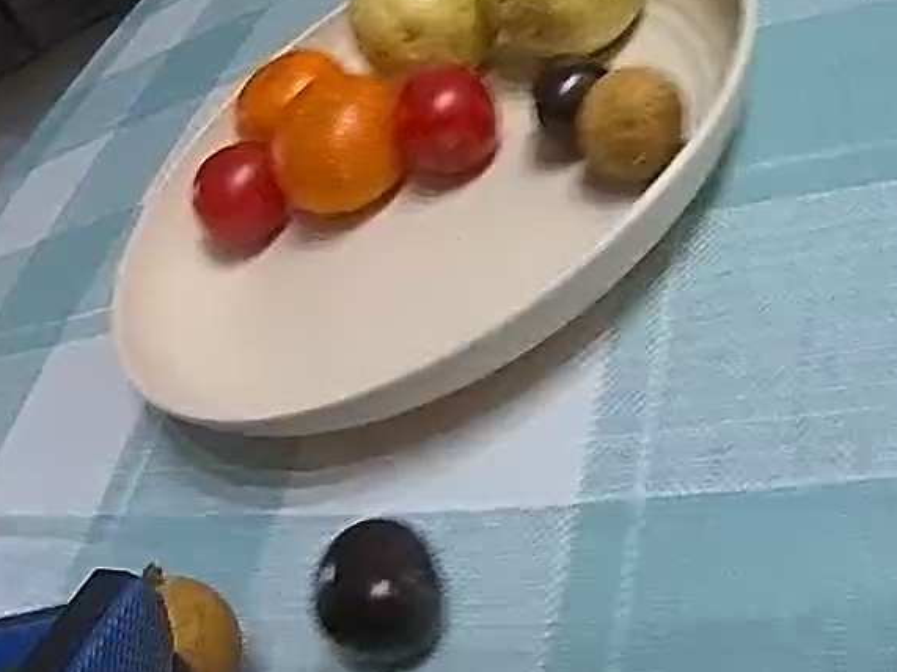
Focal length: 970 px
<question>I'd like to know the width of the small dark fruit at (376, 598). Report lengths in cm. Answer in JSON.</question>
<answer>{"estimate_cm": 2.4}</answer>
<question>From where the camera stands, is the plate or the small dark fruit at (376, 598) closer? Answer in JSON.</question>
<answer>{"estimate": "small dark fruit"}</answer>
